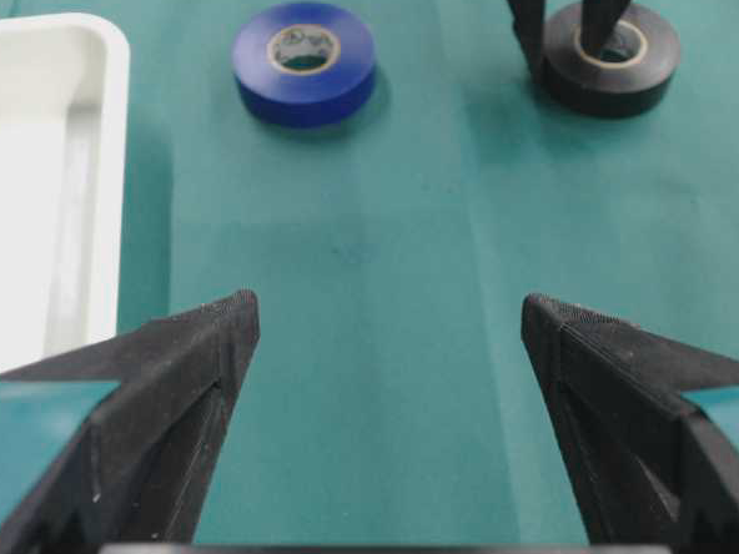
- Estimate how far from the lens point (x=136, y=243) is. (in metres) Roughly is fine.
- 0.37 m.
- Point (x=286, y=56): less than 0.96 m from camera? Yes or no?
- Yes.
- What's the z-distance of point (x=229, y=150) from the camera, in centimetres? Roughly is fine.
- It's about 40 cm away.
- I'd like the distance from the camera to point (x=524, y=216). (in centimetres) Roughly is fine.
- 38 cm.
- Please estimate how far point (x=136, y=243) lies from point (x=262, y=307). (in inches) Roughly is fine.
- It's about 3 in.
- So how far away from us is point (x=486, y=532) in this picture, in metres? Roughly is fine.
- Depth: 0.30 m.
